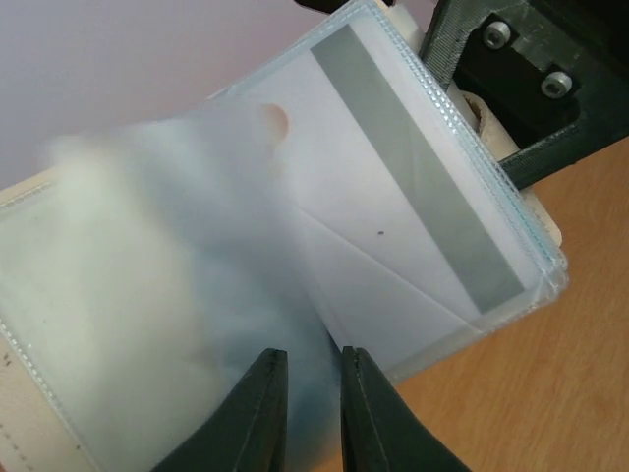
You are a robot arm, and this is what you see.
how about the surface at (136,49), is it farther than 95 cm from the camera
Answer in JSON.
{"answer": false}

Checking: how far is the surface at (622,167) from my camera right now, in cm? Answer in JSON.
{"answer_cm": 52.3}

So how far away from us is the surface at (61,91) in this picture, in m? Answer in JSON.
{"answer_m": 0.479}

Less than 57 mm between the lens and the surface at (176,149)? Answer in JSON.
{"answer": false}

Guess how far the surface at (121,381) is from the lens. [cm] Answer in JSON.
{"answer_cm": 10.1}

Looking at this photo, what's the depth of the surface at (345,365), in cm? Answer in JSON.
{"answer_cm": 8.5}

